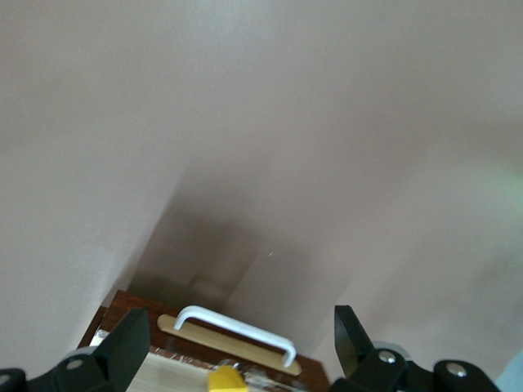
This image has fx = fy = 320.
[request] From the fingertips, how far forward (along the gripper axis) is the yellow block located at (224, 380)?
[reply] 19.0cm forward.
[request] I need to point straight at the handle. How much left/right, how much up/down?
[reply] Move the gripper 6.8cm left and 10.5cm down.
[request] Should you shift left or right to be lined up with the yellow block located at (224, 380)?
[reply] For the yellow block located at (224, 380), it's left.
[request] Tell me how much farther the gripper must advance to line up with the handle.
[reply] 20.9cm ahead.
[request] To aim the TCP right at the yellow block located at (224, 380), is that up or down in the image?
[reply] Needs to go down.
